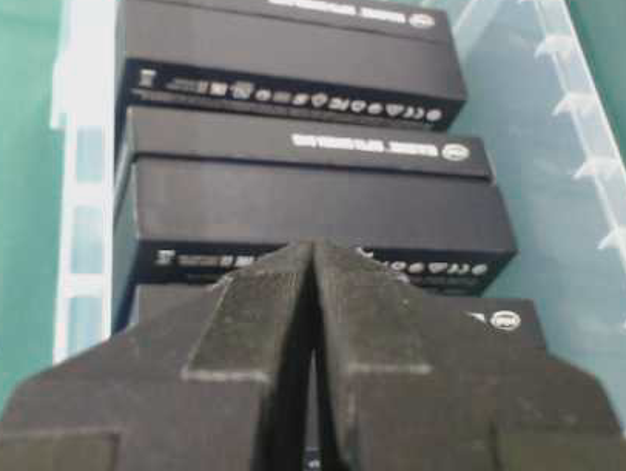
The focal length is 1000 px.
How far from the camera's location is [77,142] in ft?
0.962

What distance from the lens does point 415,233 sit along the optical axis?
369 mm

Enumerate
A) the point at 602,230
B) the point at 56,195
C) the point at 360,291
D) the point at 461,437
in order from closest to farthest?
1. the point at 461,437
2. the point at 360,291
3. the point at 602,230
4. the point at 56,195

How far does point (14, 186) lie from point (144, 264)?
15.9cm

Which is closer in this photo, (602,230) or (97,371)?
(97,371)

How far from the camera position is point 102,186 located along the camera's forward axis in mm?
287

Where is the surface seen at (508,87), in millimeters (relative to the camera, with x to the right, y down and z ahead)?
(80, -61, 411)

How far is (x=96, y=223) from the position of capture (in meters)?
0.279

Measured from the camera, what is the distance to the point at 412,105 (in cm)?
41.9

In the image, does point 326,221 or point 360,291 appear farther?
point 326,221

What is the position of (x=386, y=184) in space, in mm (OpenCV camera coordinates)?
(28, -19, 378)

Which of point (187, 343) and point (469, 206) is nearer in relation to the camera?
point (187, 343)

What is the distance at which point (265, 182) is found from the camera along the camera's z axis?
36.0 cm

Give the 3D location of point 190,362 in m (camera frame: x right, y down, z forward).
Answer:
(-0.011, 0.012, 0.093)

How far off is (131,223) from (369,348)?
0.253m

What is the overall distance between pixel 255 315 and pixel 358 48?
0.320 metres

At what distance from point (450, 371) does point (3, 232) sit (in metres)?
0.396

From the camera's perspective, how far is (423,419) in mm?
82

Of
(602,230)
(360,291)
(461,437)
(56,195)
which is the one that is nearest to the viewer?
(461,437)

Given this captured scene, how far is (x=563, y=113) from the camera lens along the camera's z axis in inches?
14.66

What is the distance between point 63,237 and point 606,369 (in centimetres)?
18.4

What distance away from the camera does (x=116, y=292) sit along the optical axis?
36.4 centimetres

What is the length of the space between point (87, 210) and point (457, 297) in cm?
14.5
